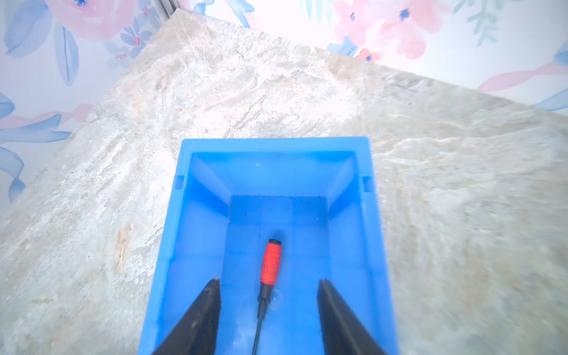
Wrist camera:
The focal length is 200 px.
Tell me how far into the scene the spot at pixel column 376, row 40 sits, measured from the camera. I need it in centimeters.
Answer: Estimated at 31.1 cm.
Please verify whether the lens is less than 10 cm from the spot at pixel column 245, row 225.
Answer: nope
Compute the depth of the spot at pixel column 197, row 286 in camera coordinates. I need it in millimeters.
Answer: Approximately 180 mm.
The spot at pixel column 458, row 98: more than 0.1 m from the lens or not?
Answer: yep
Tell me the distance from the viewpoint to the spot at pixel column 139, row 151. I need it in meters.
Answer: Roughly 0.312 m from the viewpoint.
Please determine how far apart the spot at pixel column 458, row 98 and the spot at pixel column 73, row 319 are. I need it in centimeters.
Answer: Straight line: 56.8 cm.
